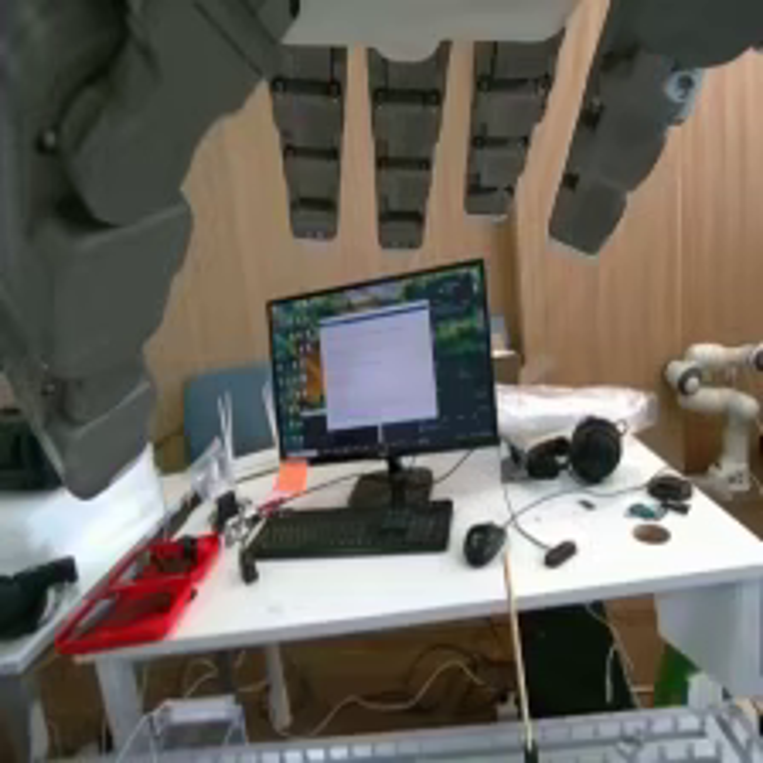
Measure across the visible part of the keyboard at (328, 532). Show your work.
Physical size ≈ 42.9 cm
Endpoints: (256, 537), (446, 526)
Apparent size = √((446 − 256)² + (537 − 526)²) = 190 px
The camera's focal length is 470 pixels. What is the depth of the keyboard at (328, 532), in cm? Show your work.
Distance = focal length × physical size / apparent size = 470 × 42.9 / 190 = 106.1 cm
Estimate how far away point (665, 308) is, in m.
2.542
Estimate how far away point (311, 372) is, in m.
1.172
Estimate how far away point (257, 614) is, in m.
0.828
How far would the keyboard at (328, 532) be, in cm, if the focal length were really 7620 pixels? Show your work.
Distance = focal length × physical size / apparent size = 7620 × 42.9 / 190 = 1720.5 cm
